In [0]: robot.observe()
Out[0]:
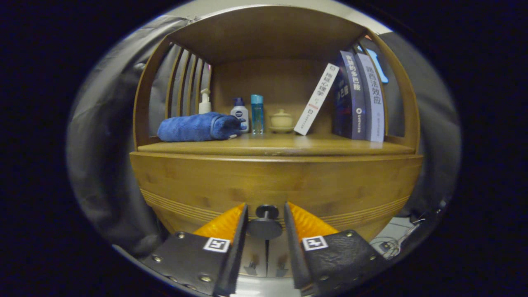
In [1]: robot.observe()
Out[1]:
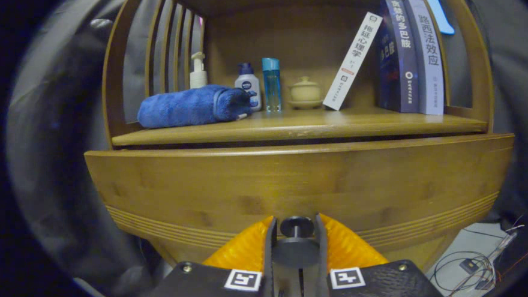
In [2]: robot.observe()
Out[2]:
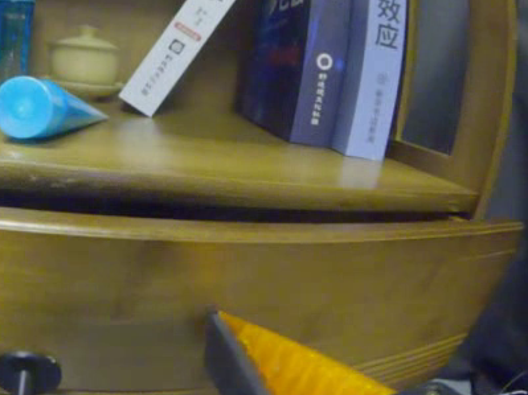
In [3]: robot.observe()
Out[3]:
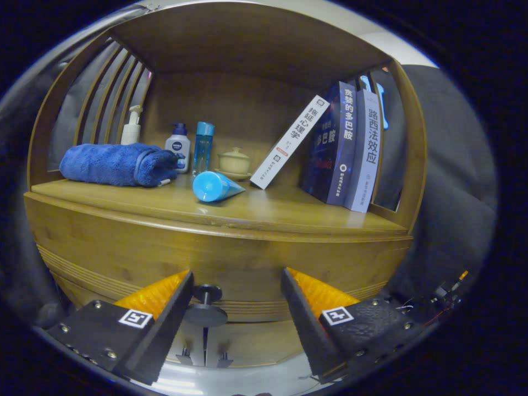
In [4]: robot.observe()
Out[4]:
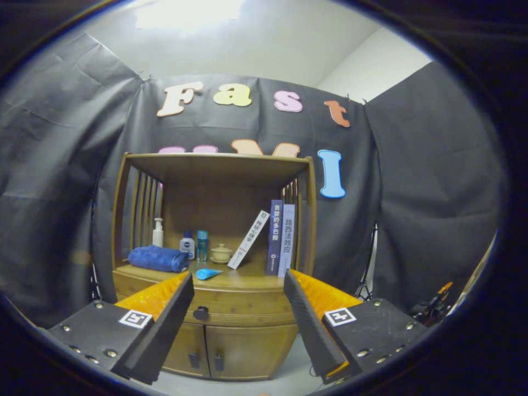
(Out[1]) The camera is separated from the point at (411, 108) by 24.5 centimetres.
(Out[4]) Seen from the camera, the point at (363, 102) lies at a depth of 131.6 centimetres.
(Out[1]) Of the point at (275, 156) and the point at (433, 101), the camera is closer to the point at (275, 156).
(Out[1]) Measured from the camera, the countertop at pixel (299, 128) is 18.3 centimetres away.
